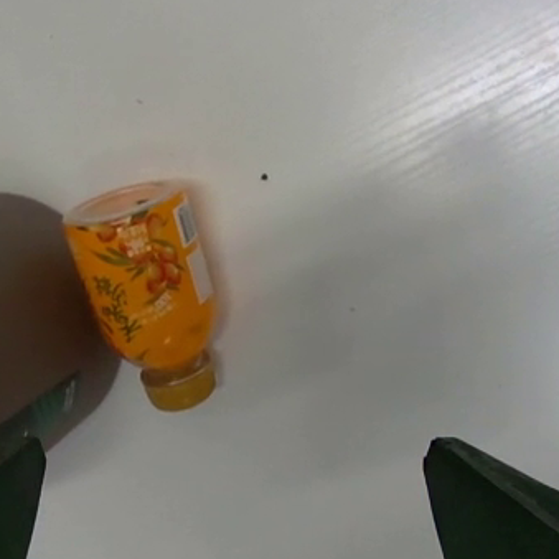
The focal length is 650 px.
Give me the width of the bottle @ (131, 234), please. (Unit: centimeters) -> Around 6.0 cm
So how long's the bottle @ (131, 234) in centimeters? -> Around 12.2 cm
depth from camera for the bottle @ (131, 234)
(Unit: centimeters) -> Around 30.0 cm
